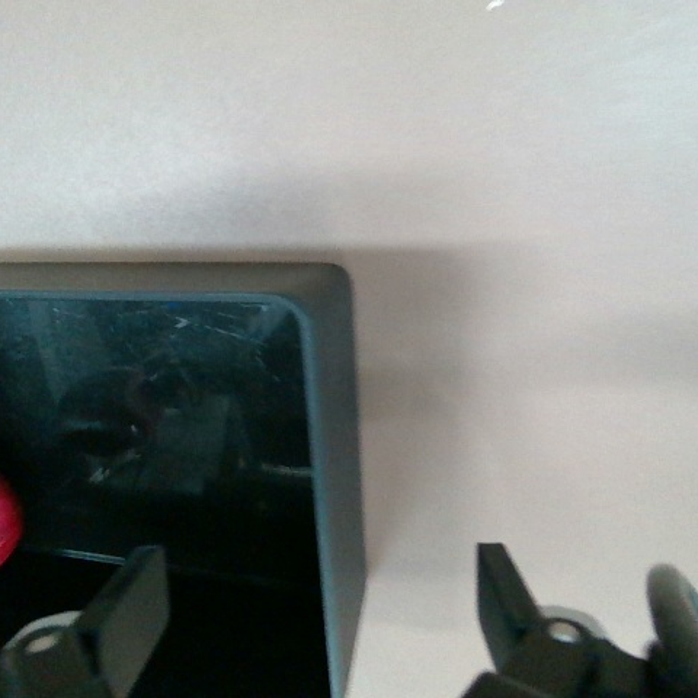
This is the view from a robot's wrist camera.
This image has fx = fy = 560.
For a student exercise: find the displacement, in the gripper frame, from the fingertips to the box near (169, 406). Give it in metres. Return JSON. Positive means right and down and forward.
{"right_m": -0.102, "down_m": -0.006, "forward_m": 0.179}

